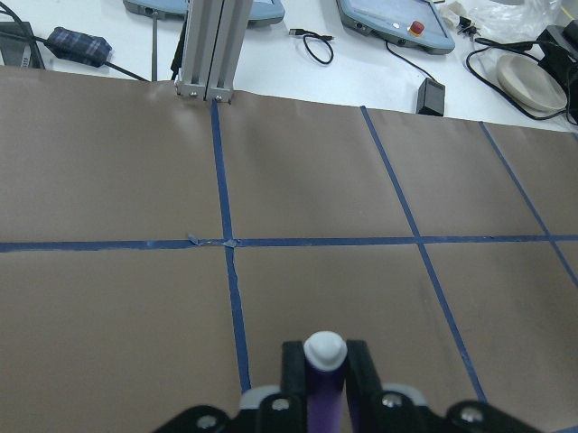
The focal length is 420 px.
Estimate depth: the spot at <484, 54>. No need to be exact.
About 42 inches from the camera.
How far are the spot at <382, 322> and the spot at <69, 411> from each other? No need to be exact.
Close to 12 inches.
At what distance from the camera does the spot at <352, 249> appear? No need to be exact.
Maybe 19 inches.
how much deeper in the frame is the spot at <564, 99> than the spot at <69, 411>
No need to be exact.
27 inches more distance.
How far off is the spot at <192, 254> from the spot at <564, 99>? No need to be exact.
Around 40 inches.
